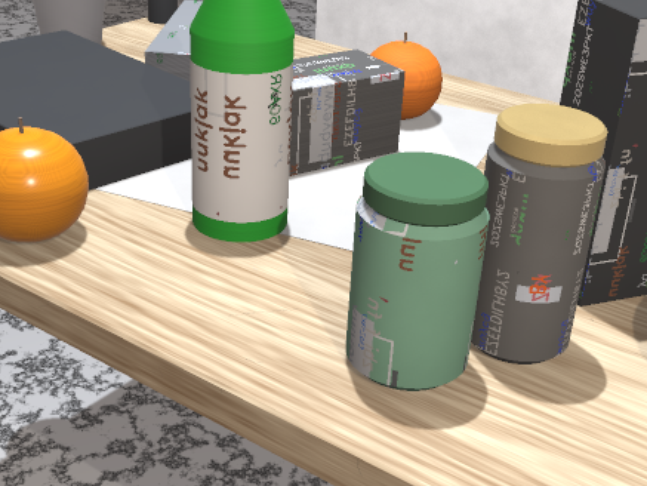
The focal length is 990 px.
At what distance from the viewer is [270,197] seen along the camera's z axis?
669 mm

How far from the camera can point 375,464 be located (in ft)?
1.580

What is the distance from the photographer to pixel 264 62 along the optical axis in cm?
62.2

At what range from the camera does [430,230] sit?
19.17 inches

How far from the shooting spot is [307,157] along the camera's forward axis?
779mm

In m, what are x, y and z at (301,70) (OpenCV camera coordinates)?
(-0.018, -0.136, 0.788)

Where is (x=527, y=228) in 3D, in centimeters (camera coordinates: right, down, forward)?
(10.7, -0.7, 51.8)

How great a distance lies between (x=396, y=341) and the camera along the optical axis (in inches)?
20.26

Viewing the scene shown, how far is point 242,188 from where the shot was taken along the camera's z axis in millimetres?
657

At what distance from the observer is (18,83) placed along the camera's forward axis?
2.673ft
